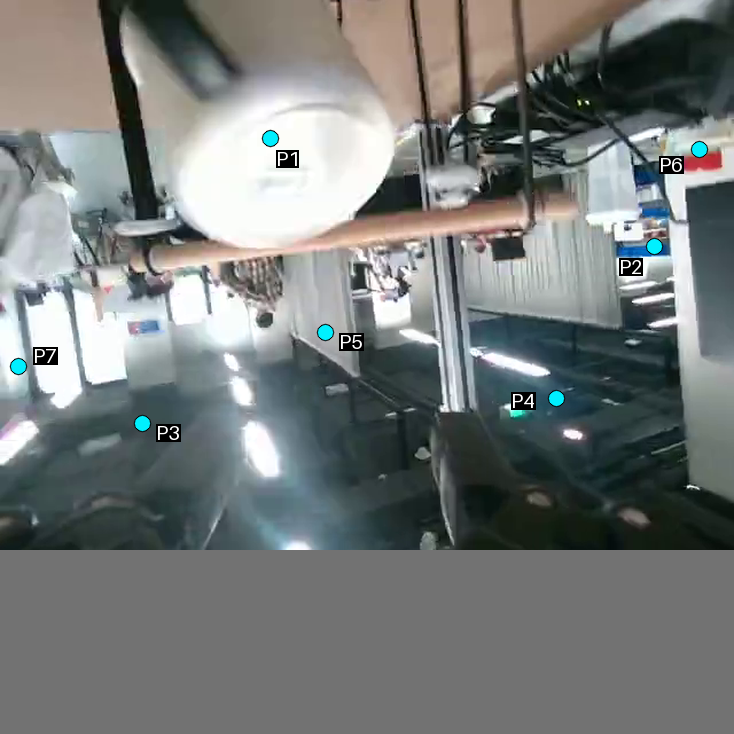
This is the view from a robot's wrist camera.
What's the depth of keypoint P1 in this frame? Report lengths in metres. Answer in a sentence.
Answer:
I'd say 0.15 m.
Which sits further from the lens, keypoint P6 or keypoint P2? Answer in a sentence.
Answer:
It's keypoint P2.
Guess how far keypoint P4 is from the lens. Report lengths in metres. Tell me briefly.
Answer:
Approximately 5.43 m.
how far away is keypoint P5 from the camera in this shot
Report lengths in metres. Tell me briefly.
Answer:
6.00 m or so.
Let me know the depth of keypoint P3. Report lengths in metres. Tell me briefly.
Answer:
6.03 m from the camera.
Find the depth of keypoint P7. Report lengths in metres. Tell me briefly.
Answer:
Depth: 5.85 m.
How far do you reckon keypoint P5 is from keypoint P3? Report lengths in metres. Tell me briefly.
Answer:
Somewhere around 2.80 m.
